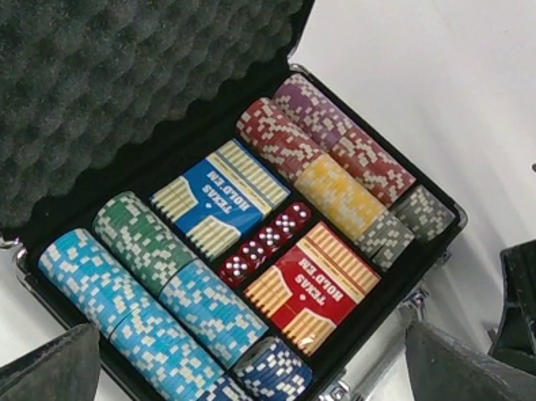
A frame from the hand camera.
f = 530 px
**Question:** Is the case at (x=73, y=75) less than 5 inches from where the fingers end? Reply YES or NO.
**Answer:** NO

